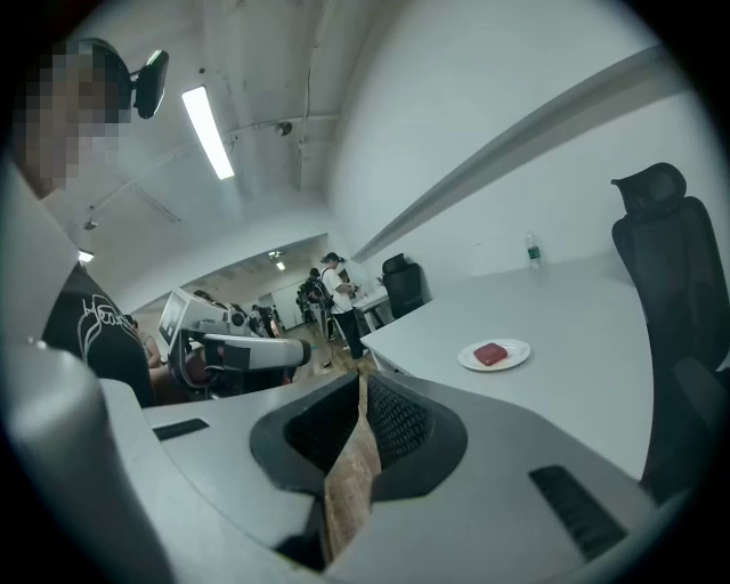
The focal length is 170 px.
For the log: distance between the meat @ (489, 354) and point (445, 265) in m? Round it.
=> 1.2m
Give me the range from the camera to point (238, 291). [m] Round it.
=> 4.4m
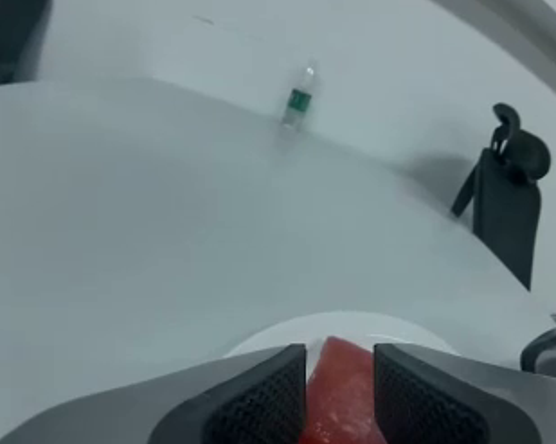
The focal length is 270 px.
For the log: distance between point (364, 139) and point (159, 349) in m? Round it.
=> 0.9m
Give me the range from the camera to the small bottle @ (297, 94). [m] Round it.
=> 0.8m
